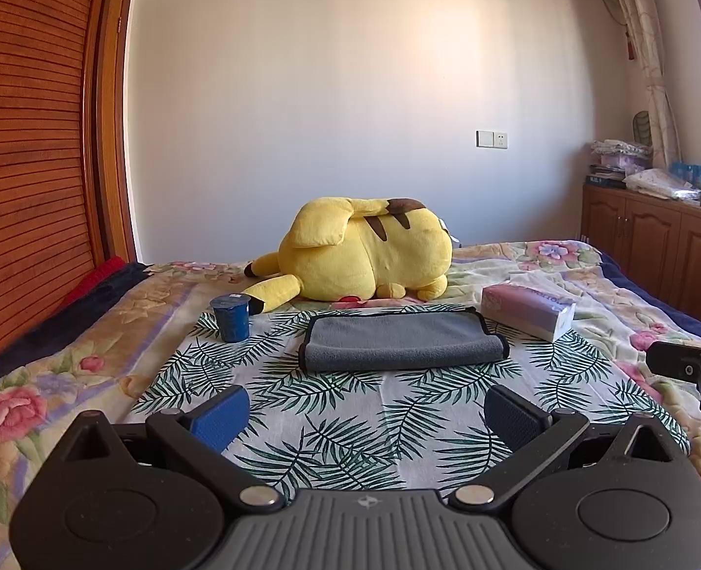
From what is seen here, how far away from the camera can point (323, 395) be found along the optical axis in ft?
1.42

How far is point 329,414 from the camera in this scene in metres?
0.40

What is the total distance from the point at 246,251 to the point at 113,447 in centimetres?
184.7

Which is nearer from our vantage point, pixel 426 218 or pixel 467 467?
pixel 467 467

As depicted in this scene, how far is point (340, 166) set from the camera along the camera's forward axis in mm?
1714

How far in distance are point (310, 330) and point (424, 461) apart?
1.033ft

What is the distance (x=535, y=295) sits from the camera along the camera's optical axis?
55.8 cm

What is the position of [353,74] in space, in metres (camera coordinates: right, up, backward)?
(0.005, 1.026, -1.570)

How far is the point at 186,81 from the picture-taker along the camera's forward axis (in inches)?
60.62

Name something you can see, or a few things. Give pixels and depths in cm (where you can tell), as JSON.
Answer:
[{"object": "blue cup", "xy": [231, 317], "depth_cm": 56.2}, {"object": "yellow plush toy", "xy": [361, 258], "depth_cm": 77.2}, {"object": "wooden wardrobe", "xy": [28, 160]}, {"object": "palm-leaf cloth", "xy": [347, 420], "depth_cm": 38.4}, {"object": "tissue pack", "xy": [528, 310], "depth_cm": 55.1}, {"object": "grey towel", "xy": [401, 339]}]

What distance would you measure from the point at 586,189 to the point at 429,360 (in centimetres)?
182.7

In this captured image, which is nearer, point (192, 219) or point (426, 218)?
point (426, 218)

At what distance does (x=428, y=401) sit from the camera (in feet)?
1.35

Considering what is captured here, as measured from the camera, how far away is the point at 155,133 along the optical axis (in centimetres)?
161.5

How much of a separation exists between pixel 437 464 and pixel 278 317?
0.43 metres

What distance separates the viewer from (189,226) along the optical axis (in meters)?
1.79

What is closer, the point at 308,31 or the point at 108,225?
the point at 108,225

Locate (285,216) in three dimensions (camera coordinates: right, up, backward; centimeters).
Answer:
(-32.3, 34.3, -178.5)
